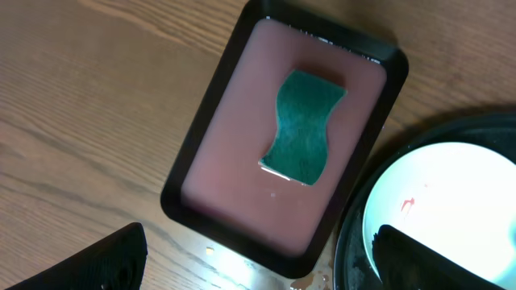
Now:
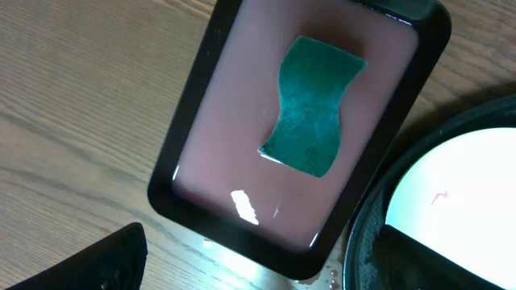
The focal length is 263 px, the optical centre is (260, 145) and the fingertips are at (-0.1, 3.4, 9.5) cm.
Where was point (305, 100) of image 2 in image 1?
[298, 121]
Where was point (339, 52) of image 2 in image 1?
[325, 83]
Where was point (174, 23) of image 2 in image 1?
[190, 59]
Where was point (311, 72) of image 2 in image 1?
[303, 98]
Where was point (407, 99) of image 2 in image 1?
[380, 120]
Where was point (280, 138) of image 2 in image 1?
[278, 151]
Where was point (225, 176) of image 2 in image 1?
[228, 186]
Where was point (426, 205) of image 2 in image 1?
[396, 211]
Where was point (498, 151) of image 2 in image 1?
[455, 162]
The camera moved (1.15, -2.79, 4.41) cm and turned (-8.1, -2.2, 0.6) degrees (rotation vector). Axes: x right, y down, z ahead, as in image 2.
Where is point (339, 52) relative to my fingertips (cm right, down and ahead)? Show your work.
Same point in image 1: (325, 83)
Lens distortion: small
With the camera's turn undone = (325, 83) rotated by (8.1, 2.2, -0.6) degrees = (338, 40)
Disparity in y = 40 - 52 = -12 px
Pixels from centre = 40 - 145 = -105 px
Depth = (focal length · move down - pixels from centre · move ahead) / disparity = (263 · (-2.79) - (-105) · 4.41) / (-12) = (-733.77 - (-463.05)) / (-12) = -270.72 / (-12) = 22.6 cm
Right of the camera = (x - centre x) · depth / focal length = (339 - 260) · 22.6 / 263 = 6.8 cm
Down from the camera = (y - centre y) · depth / focal length = (52 - 145) · 22.6 / 263 = -8.0 cm
Offset = (right, down, depth) - fingertips = (6.8, -8.0, 22.6) - (-0.1, 3.4, 9.5) = (6.9, -11.4, 13.1) cm
Would the fingertips close on that exact spot? no
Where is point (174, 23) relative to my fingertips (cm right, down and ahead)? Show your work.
Same point in image 1: (190, 59)
Lens distortion: small
With the camera's turn undone = (190, 59) rotated by (8.1, 2.2, -0.6) degrees = (196, 17)
Disparity in x = 196 - 174 = 22 px
Pixels from centre = 196 - 260 = -64 px
Depth = (focal length · move right - pixels from centre · move ahead) / disparity = (263 · 1.15 - (-64) · 4.41) / 22 = (302.45 - (-282.24)) / 22 = 584.69 / 22 = 26.6 cm
Right of the camera = (x - centre x) · depth / focal length = (174 - 260) · 26.6 / 263 = -8.7 cm
Down from the camera = (y - centre y) · depth / focal length = (23 - 145) · 26.6 / 263 = -12.3 cm
Offset = (right, down, depth) - fingertips = (-8.7, -12.3, 26.6) - (-0.1, 3.4, 9.5) = (-8.6, -15.7, 17.1) cm
Would the fingertips close on that exact spot? no
